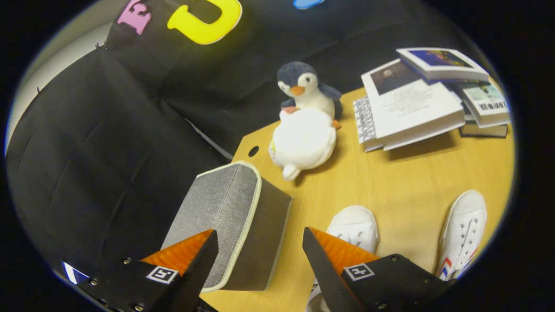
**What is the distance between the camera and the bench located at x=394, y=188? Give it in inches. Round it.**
Roughly 10 in from the viewpoint.

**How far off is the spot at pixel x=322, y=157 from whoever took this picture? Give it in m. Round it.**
The spot at pixel x=322, y=157 sits about 0.36 m away.

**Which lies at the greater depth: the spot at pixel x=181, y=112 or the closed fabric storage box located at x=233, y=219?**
The spot at pixel x=181, y=112, I'd say.

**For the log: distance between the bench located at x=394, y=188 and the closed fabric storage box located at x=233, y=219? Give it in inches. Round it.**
11 in or so.

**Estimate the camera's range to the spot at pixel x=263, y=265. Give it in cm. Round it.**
Roughly 26 cm from the viewpoint.

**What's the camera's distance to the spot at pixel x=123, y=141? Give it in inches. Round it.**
It's about 27 in away.

